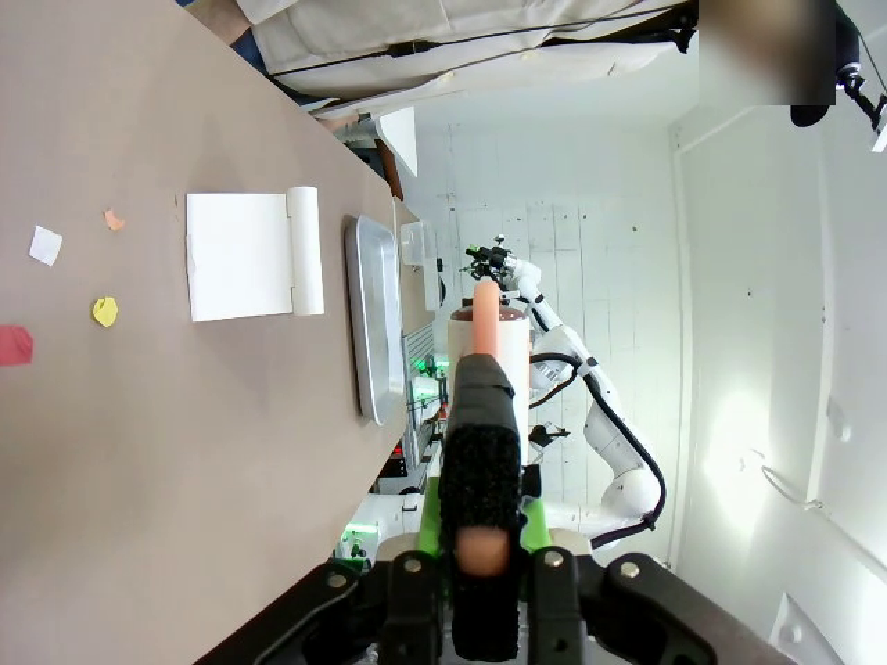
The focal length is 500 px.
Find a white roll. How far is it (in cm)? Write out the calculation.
Pixel: (302, 214)
Edges: (301, 187), (308, 315)
Span in the image = √((308 - 301)² + (315 - 187)²) = 128 px
Real span ≈ 10.7 cm
Depth = focal length · real span / span in the image = 500 · 10.7 / 128 = 41.8 cm
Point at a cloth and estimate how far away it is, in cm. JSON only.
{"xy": [300, 33], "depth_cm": 55.9}
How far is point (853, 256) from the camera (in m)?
1.66
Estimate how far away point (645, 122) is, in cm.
344.7
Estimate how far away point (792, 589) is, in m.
2.03
